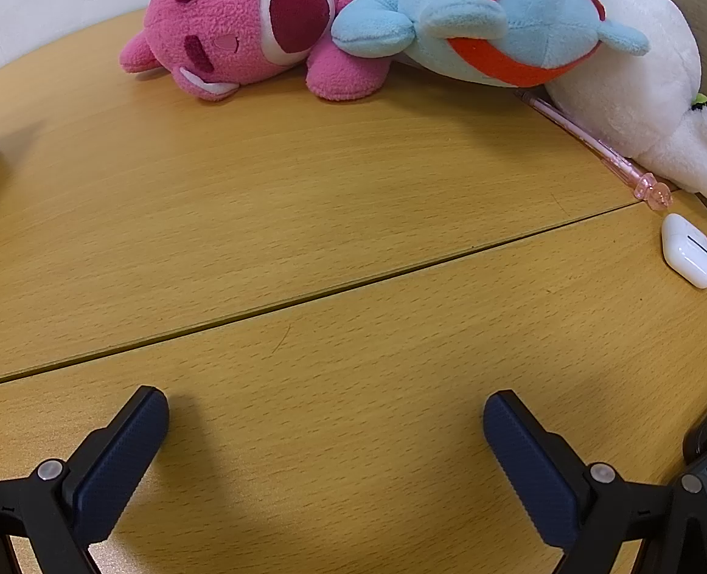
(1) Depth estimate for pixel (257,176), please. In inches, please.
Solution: About 7.0 inches.
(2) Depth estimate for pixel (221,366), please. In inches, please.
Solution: About 4.7 inches.
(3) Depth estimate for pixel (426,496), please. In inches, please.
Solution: About 3.9 inches.
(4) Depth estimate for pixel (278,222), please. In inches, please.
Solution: About 6.3 inches.
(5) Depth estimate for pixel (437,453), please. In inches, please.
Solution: About 4.3 inches.
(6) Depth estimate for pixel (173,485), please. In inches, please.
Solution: About 3.8 inches.
